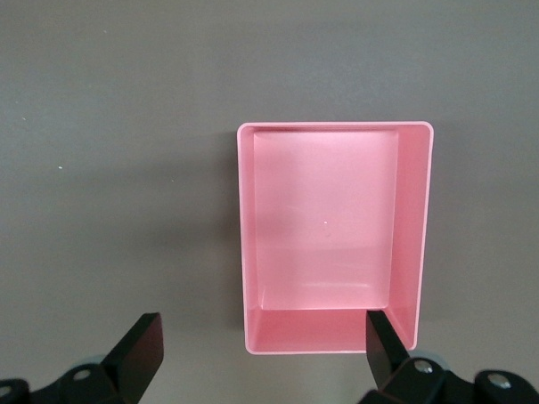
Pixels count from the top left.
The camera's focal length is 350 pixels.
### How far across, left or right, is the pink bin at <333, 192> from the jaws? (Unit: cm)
right by 8.6 cm

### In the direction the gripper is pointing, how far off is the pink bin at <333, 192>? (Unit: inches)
14.7 in

